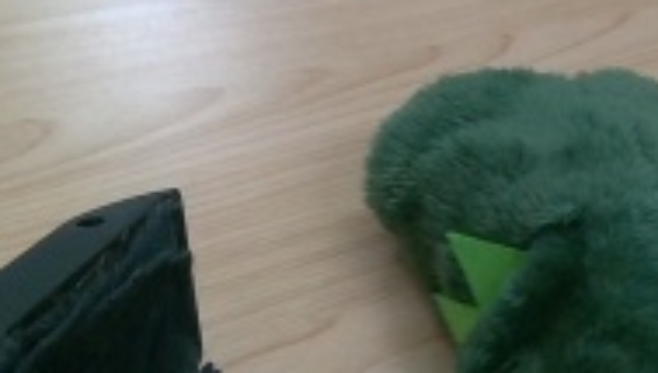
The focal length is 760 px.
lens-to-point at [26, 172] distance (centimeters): 23.1
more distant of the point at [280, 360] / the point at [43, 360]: point at [280, 360]
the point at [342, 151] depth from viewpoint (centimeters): 24.7
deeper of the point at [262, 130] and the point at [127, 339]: point at [262, 130]
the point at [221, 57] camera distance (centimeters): 27.3
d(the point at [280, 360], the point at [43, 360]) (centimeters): 13.1
